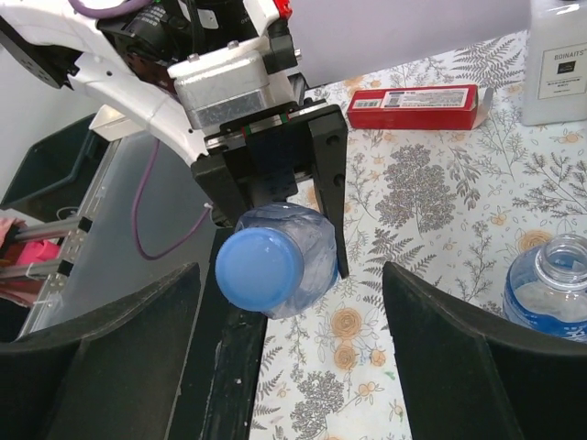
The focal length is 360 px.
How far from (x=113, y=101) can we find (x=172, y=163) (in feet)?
1.13

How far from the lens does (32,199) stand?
109.5 centimetres

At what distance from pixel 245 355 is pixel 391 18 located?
602 mm

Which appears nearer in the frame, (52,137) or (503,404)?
(503,404)

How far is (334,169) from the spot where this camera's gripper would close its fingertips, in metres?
0.10

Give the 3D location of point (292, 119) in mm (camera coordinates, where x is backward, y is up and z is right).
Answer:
(-217, 63, -1)

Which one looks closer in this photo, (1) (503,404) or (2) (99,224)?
(1) (503,404)

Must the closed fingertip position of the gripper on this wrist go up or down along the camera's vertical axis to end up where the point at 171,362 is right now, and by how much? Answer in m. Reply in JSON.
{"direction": "down", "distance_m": 0.025}

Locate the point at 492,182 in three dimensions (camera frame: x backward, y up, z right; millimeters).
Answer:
(-462, 53, 257)

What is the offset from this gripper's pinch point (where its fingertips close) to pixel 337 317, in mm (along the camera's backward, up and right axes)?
(-313, -101, 58)

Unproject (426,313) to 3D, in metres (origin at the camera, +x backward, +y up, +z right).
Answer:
(-0.098, -0.025, 0.036)

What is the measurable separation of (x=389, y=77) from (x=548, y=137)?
0.933ft

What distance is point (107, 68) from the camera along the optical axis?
1.473 ft

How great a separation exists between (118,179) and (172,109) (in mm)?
484

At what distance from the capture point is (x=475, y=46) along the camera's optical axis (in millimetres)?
592

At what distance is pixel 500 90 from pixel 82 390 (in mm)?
620

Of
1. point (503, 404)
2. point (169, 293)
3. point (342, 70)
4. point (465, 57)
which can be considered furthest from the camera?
point (342, 70)

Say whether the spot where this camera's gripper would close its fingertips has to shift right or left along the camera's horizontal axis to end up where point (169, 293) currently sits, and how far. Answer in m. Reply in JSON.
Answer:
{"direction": "left", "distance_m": 0.037}

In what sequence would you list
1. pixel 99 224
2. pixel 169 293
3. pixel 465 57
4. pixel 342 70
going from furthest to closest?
pixel 99 224, pixel 342 70, pixel 465 57, pixel 169 293

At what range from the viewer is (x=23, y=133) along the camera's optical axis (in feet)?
3.93

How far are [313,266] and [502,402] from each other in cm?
12.9

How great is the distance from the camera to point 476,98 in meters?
0.50

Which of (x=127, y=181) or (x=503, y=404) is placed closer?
(x=503, y=404)

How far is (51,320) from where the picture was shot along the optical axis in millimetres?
719

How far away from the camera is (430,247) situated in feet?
1.49

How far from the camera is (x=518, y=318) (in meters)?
0.25

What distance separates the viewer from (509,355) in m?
0.06
